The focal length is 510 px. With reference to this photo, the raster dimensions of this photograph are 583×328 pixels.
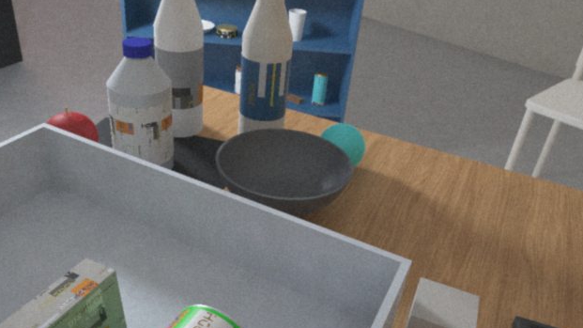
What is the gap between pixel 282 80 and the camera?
2.017 feet

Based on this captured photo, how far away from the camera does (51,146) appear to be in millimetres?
506

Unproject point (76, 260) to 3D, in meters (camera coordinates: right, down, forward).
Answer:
(-0.193, 0.086, 0.442)

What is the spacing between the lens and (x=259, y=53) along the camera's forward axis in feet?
1.933

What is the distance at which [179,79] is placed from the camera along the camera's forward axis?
0.619m

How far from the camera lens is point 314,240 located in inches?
15.97

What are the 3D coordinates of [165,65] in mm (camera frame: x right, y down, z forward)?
(-153, -120, 612)

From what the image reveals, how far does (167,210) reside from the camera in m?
0.469

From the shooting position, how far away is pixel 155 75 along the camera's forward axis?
1.732 ft

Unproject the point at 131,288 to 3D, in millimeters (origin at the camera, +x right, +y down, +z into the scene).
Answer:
(-136, 105, 422)

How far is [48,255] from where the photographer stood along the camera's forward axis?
0.444 metres

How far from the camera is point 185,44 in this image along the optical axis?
0.600 meters
